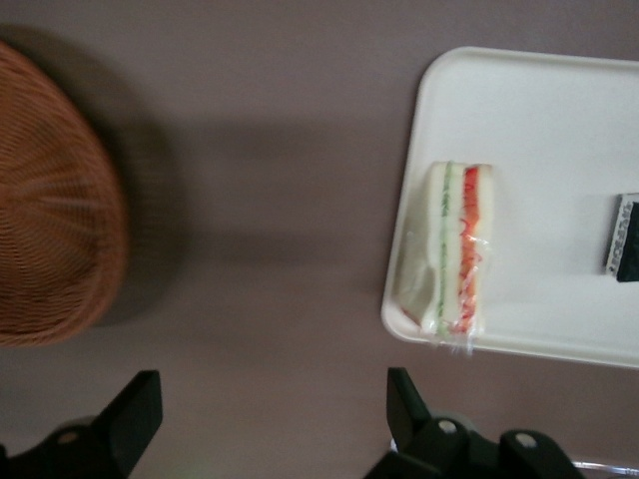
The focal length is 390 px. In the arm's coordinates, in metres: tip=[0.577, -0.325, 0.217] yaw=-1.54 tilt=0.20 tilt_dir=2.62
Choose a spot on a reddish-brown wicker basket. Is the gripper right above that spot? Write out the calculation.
Reddish-brown wicker basket: pixel (51, 200)
Spot straight below the gripper: (331, 226)
Offset right in the image ≈ -0.260 m
Offset up in the image ≈ 0.026 m
Image right, in the arm's axes = (cos(yaw), sin(yaw)) = (cos(-1.54), sin(-1.54)) = (0.031, -1.000)
Image up, in the arm's axes = (-sin(yaw), cos(yaw)) = (1.000, 0.031)
Move = offset right × image right + offset up × image up = -0.260 × (0.031, -1.000) + 0.026 × (1.000, 0.031) = (0.018, 0.261) m
New position = tip + move = (0.577, -0.325) + (0.018, 0.261) = (0.595, -0.064) m
Distance to move = √(0.018² + 0.261²) = 0.262 m
Lined up (within 0.02 m)? 0.262 ≥ 0.02, so no
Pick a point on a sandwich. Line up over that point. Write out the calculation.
Sandwich: pixel (458, 250)
Spot straight below the gripper: (331, 226)
Offset right in the image ≈ 0.100 m
Offset up in the image ≈ 0.003 m
Image right, in the arm's axes = (cos(yaw), sin(yaw)) = (cos(-1.54), sin(-1.54)) = (0.031, -1.000)
Image up, in the arm's axes = (-sin(yaw), cos(yaw)) = (1.000, 0.031)
Move = offset right × image right + offset up × image up = 0.100 × (0.031, -1.000) + 0.003 × (1.000, 0.031) = (0.006, -0.100) m
New position = tip + move = (0.577, -0.325) + (0.006, -0.100) = (0.583, -0.425) m
Distance to move = √(0.006² + (-0.100)²) = 0.100 m
Lined up before the move (within 0.02 m)? 0.100 ≥ 0.02, so no
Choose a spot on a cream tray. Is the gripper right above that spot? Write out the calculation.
Cream tray: pixel (559, 150)
Spot straight below the gripper: (331, 226)
Offset right in the image ≈ 0.189 m
Offset up in the image ≈ 0.070 m
Image right, in the arm's axes = (cos(yaw), sin(yaw)) = (cos(-1.54), sin(-1.54)) = (0.031, -1.000)
Image up, in the arm's axes = (-sin(yaw), cos(yaw)) = (1.000, 0.031)
Move = offset right × image right + offset up × image up = 0.189 × (0.031, -1.000) + 0.070 × (1.000, 0.031) = (0.076, -0.187) m
New position = tip + move = (0.577, -0.325) + (0.076, -0.187) = (0.653, -0.512) m
Distance to move = √(0.076² + (-0.187)²) = 0.202 m
Lined up (within 0.02 m)? 0.202 ≥ 0.02, so no
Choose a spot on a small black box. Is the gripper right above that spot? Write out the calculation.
Small black box: pixel (623, 234)
Spot straight below the gripper: (331, 226)
Offset right in the image ≈ 0.248 m
Offset up in the image ≈ 0.002 m
Image right, in the arm's axes = (cos(yaw), sin(yaw)) = (cos(-1.54), sin(-1.54)) = (0.031, -1.000)
Image up, in the arm's axes = (-sin(yaw), cos(yaw)) = (1.000, 0.031)
Move = offset right × image right + offset up × image up = 0.248 × (0.031, -1.000) + 0.002 × (1.000, 0.031) = (0.010, -0.248) m
New position = tip + move = (0.577, -0.325) + (0.010, -0.248) = (0.587, -0.573) m
Distance to move = √(0.010² + (-0.248)²) = 0.248 m
Lined up (within 0.02 m)? 0.248 ≥ 0.02, so no
